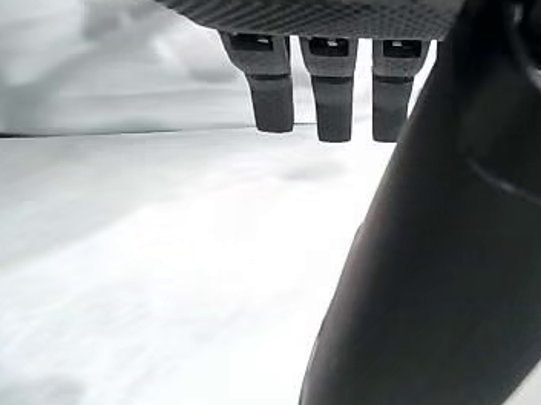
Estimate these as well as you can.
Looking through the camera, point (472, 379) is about eight centimetres away.
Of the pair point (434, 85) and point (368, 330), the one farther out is point (368, 330).
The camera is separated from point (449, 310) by seven centimetres.
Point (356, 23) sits eight centimetres from the camera.
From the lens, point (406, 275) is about seven centimetres away.
